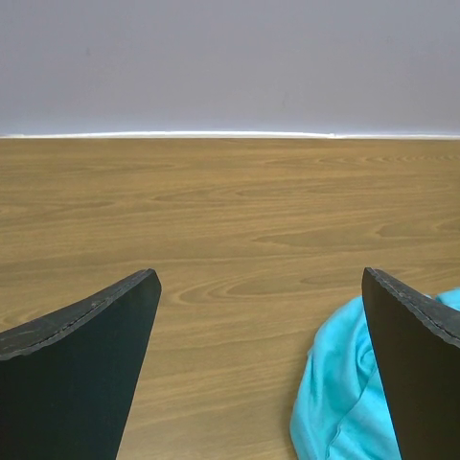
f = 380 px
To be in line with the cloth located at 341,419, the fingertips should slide 69 millimeters to the right.
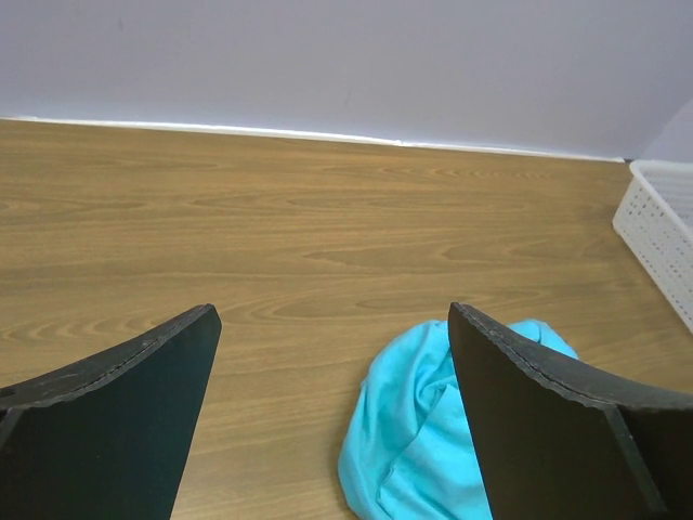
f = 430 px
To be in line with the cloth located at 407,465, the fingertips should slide 55 millimeters to the right.
